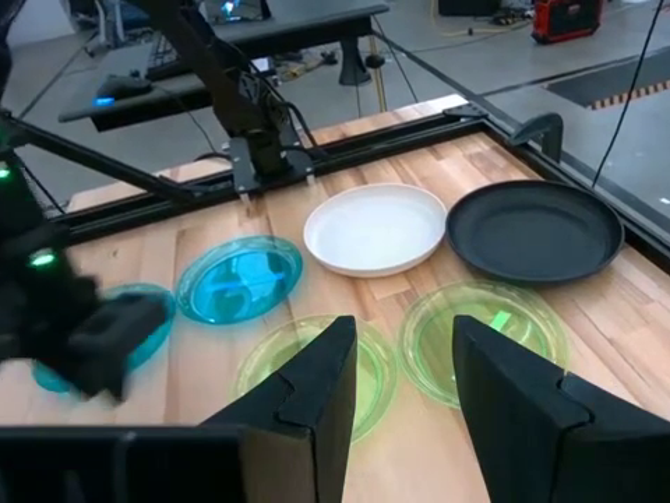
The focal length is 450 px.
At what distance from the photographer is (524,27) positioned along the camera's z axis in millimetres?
3871

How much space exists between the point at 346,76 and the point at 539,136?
2876 millimetres

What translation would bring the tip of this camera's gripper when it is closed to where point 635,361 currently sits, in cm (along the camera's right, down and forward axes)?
(24.4, 7.6, 26.6)

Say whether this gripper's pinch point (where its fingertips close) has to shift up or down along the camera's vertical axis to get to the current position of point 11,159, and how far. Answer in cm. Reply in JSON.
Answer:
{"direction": "up", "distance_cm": 7.6}

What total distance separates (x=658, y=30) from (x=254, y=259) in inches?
167.70

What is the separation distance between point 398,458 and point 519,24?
4.53m

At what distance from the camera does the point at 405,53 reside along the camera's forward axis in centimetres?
353.9

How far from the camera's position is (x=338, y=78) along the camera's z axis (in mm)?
3480

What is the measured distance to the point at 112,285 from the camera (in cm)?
60.8

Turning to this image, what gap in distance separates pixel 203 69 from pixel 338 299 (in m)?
0.33

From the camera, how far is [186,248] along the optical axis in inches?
25.42

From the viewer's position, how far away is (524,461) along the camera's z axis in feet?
0.23

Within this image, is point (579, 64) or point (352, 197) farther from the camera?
point (579, 64)

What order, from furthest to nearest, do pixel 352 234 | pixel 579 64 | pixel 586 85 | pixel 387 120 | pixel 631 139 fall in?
pixel 579 64
pixel 586 85
pixel 631 139
pixel 387 120
pixel 352 234

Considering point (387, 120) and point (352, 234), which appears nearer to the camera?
point (352, 234)

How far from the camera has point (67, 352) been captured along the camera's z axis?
30.3 centimetres

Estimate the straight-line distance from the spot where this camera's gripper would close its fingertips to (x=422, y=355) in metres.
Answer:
0.33

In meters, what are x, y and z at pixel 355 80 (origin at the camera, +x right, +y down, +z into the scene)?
(0.151, -1.217, 3.236)

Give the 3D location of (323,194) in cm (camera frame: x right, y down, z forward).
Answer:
(-1.6, -8.5, 69.2)

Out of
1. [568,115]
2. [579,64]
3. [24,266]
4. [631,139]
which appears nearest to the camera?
[24,266]

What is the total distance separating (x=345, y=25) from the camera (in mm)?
1050

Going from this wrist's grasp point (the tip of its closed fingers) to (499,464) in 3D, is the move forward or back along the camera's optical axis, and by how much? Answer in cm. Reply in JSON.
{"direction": "back", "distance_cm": 2.9}

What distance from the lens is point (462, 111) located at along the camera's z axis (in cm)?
80.4

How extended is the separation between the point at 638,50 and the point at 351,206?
3517 millimetres

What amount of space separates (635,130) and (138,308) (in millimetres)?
2745

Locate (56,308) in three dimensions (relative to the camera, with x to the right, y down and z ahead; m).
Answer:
(-0.177, 0.036, 0.302)

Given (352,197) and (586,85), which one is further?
(586,85)
